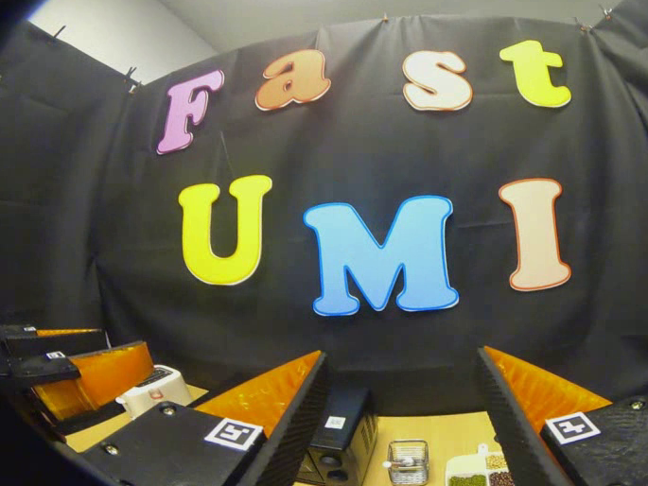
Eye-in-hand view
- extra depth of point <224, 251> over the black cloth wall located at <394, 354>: 13.1 centimeters.
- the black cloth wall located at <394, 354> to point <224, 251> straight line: 51.4 centimeters.
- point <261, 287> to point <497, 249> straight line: 57.2 centimeters.
